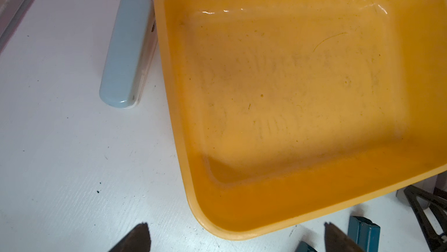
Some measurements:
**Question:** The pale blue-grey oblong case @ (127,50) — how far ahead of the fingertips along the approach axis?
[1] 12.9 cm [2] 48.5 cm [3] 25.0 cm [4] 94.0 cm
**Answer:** [1] 12.9 cm

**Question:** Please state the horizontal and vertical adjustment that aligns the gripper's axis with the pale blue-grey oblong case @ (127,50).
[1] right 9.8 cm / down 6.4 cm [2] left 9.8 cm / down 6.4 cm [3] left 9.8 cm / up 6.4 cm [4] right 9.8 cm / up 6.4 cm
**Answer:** [3] left 9.8 cm / up 6.4 cm

